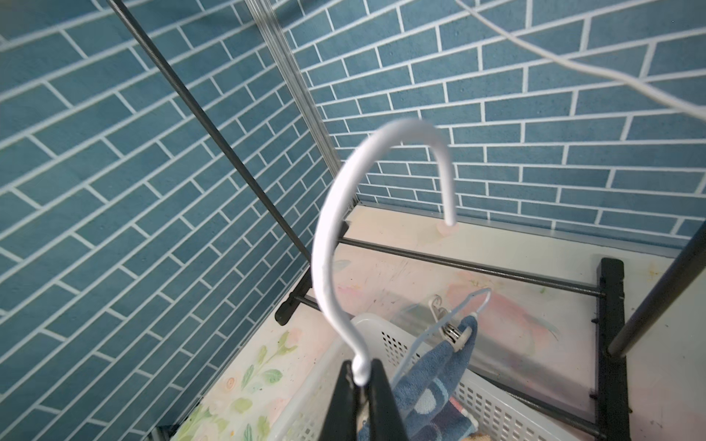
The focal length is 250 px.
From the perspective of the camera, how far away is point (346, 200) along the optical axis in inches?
2.61

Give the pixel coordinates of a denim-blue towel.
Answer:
(427, 385)

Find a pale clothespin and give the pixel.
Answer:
[452, 332]

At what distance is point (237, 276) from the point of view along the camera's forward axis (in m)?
0.613

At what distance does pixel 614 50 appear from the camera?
309 millimetres

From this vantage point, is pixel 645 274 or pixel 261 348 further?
pixel 261 348

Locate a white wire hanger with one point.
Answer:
[328, 244]

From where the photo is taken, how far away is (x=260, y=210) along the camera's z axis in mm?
629

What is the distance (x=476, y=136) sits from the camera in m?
0.481

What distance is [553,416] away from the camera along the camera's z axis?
0.319 meters

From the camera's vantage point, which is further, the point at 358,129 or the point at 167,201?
the point at 358,129

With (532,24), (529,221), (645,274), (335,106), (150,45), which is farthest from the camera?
(335,106)

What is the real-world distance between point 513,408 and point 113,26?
0.742 meters

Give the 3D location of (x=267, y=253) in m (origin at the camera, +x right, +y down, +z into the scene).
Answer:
(-0.240, 0.062, 0.663)

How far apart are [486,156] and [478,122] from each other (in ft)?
0.229

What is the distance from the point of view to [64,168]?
0.379 metres

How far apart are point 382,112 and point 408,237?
0.941 feet

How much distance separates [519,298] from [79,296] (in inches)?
29.59

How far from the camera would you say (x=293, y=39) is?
566 millimetres

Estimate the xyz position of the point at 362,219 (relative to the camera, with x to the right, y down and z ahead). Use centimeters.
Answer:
(1.8, -2.5, 75.4)
